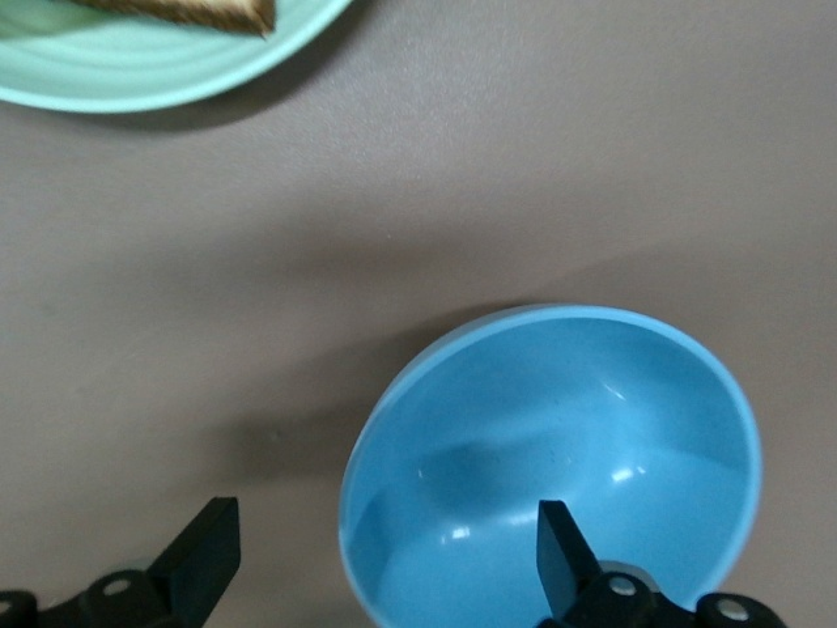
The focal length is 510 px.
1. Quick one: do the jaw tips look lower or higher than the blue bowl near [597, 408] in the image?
Lower.
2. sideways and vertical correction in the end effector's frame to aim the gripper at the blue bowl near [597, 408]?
Right: 76 mm, then up: 26 mm.
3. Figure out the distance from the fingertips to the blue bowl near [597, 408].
86 mm.
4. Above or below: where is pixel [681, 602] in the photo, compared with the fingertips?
Below.
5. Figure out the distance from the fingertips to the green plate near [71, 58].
168 mm.
